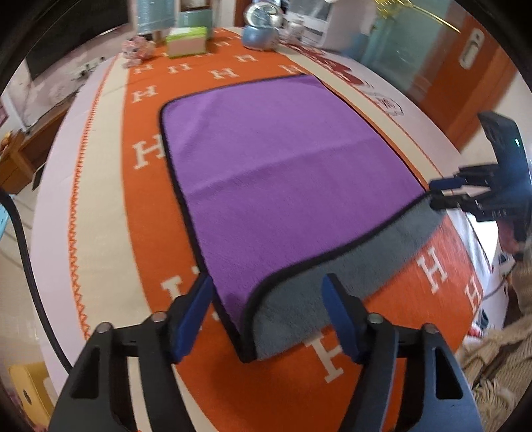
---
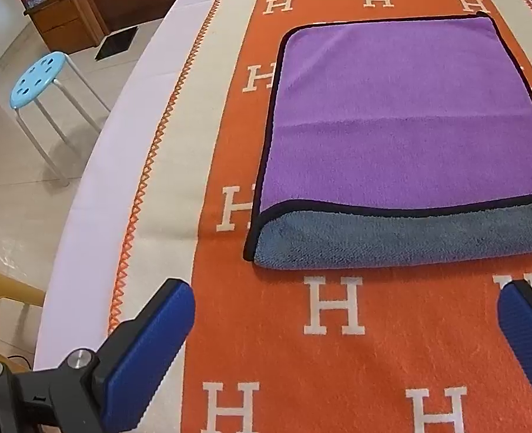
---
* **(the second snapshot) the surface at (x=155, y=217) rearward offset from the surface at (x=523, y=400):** 154 millimeters
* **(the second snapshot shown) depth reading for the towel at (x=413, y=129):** 317 millimeters
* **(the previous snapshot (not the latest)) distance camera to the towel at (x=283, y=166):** 200 millimeters
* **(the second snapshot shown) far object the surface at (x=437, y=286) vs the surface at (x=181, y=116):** The surface at (x=181, y=116)
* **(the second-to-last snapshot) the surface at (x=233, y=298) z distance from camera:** 141 millimeters
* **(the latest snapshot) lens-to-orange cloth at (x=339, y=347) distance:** 249 millimeters
